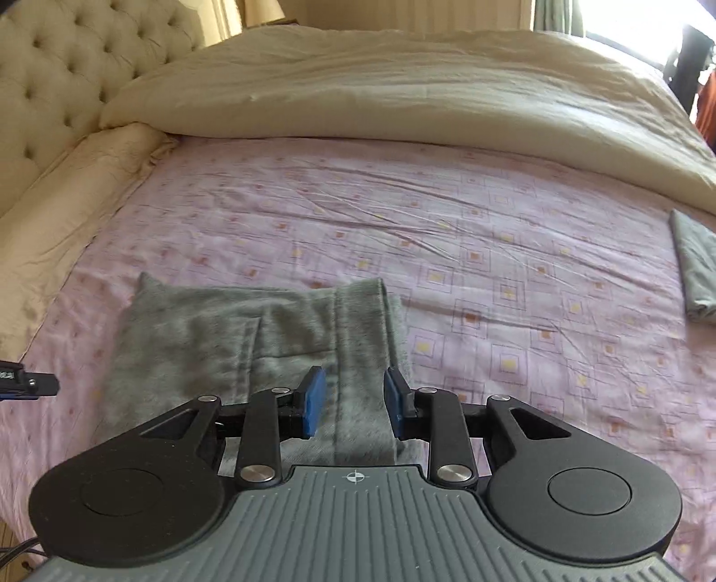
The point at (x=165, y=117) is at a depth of sixty centimetres.
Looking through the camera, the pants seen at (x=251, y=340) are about twenty-seven centimetres away.
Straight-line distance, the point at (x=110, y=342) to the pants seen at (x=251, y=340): twenty-two centimetres.
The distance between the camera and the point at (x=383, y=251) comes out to thirty-seven centimetres.
